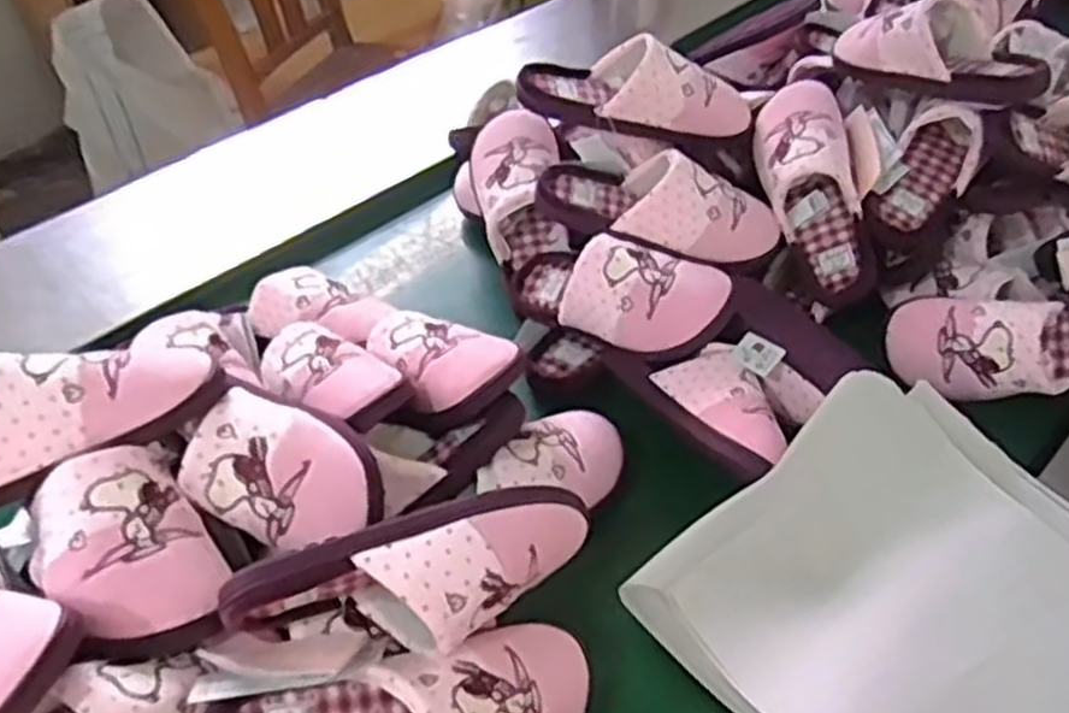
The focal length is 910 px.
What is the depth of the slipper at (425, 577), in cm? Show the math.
Opposite edges: (227, 631), (589, 518)
Physical size across the view ~ 24.7 cm
Apparent size = sqrt((589 - 227)**2 + (631 - 518)**2) = 379 px
Depth = focal length * physical size / apparent size = 910 * 24.7 / 379 = 59.3 cm
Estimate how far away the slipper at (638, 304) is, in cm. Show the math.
Opposite edges: (527, 269), (722, 327)
Physical size across the view ~ 19.5 cm
Apparent size = sqrt((722 - 527)**2 + (327 - 269)**2) = 203 px
Depth = focal length * physical size / apparent size = 910 * 19.5 / 203 = 87.4 cm
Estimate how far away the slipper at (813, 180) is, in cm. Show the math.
Opposite edges: (788, 84), (836, 309)
Physical size across the view ~ 23.7 cm
Apparent size = sqrt((836 - 788)**2 + (309 - 84)**2) = 230 px
Depth = focal length * physical size / apparent size = 910 * 23.7 / 230 = 93.8 cm
